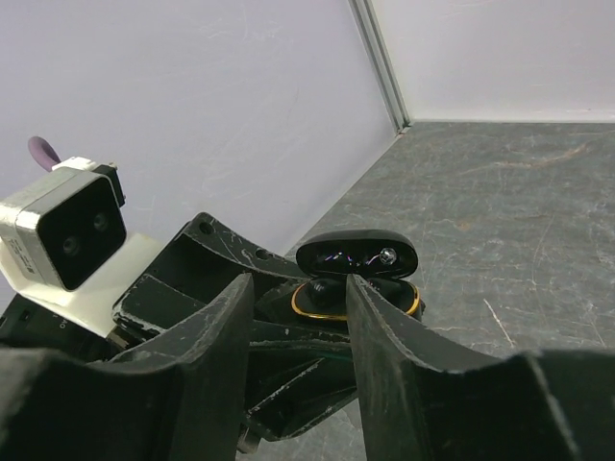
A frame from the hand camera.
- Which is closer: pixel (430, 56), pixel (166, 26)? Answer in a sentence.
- Pixel (166, 26) is closer to the camera.
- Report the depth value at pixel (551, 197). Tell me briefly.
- Maybe 0.512 m.
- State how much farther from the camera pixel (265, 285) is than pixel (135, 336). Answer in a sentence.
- Pixel (265, 285) is 0.032 m farther back.
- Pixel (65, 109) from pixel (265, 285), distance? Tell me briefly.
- Around 0.478 m, point to point.
